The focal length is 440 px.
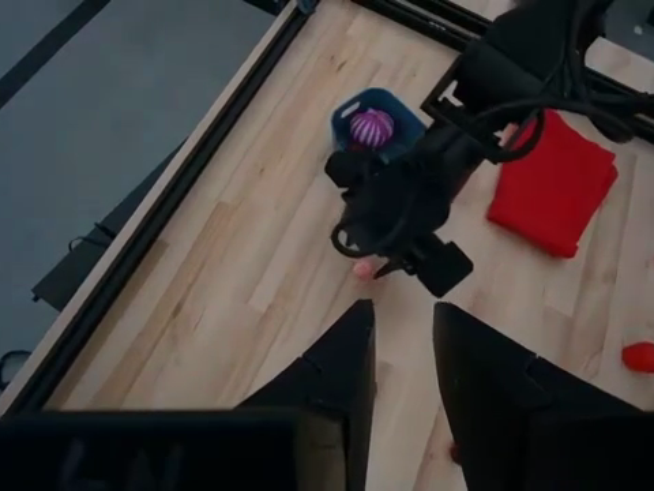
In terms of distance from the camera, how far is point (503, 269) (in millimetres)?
576

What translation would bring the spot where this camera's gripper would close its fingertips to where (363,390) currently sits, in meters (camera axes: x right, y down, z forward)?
(-0.013, 0.004, -0.035)

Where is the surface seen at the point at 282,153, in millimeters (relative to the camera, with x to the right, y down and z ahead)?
(-59, -124, 605)

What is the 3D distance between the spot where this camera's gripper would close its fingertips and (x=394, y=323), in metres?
0.437

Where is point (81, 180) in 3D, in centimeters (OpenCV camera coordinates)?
(-78.1, -20.7, 147.2)

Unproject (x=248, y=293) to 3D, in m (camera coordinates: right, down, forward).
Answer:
(-0.091, 0.057, 0.529)

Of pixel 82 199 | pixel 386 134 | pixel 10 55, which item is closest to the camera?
pixel 386 134

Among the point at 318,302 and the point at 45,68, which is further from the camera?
the point at 45,68

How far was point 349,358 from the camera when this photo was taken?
0.242ft

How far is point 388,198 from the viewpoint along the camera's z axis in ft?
1.158

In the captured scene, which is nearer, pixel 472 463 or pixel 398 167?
pixel 472 463

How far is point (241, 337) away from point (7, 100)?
153.1 centimetres

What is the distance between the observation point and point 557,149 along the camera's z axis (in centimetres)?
64.2

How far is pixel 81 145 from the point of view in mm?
1520

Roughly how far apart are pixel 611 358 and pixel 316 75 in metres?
0.568

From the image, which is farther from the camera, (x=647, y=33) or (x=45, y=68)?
(x=647, y=33)

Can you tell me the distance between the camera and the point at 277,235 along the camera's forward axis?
56.1 cm

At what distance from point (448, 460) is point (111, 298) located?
41.7 cm

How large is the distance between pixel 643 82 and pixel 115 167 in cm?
146.9

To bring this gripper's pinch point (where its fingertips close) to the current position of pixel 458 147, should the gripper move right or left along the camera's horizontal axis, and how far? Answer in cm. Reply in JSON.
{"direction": "right", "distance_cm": 8.0}

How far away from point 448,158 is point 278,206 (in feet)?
0.968

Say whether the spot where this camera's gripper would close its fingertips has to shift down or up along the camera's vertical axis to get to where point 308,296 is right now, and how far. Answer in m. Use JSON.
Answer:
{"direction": "down", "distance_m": 0.041}

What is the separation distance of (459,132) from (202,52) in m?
1.637

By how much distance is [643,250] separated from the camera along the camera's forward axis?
0.611m

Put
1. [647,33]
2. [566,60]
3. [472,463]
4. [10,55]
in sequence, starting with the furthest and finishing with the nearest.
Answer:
[647,33]
[10,55]
[566,60]
[472,463]

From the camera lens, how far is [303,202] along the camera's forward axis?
0.581 m

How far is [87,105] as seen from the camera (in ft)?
5.177
